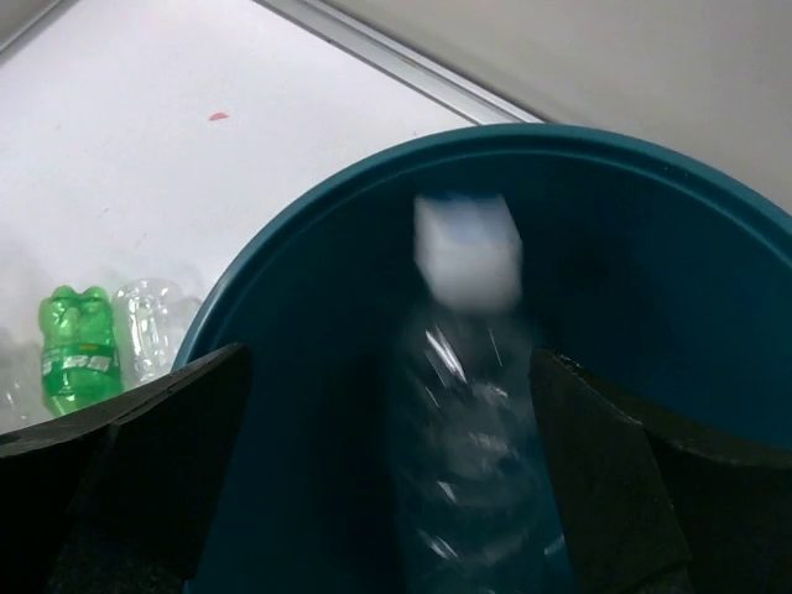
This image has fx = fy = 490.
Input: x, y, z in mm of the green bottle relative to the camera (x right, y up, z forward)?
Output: (-284, -67, 418)
